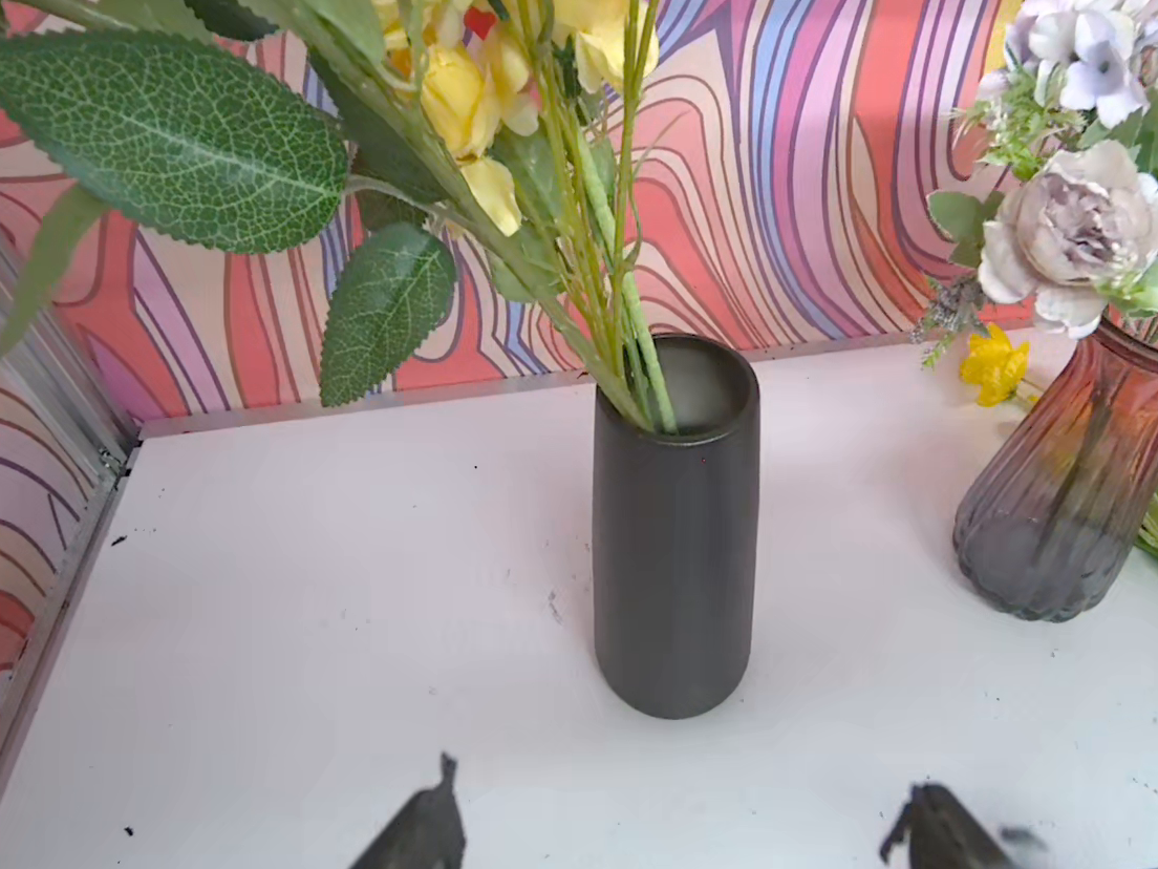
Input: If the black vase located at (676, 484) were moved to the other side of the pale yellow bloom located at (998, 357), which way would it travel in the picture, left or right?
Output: Right
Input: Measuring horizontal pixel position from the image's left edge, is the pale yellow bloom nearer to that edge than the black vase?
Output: No
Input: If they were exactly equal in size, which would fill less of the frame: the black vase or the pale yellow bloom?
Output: The pale yellow bloom
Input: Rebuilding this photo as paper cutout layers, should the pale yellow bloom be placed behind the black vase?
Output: Yes
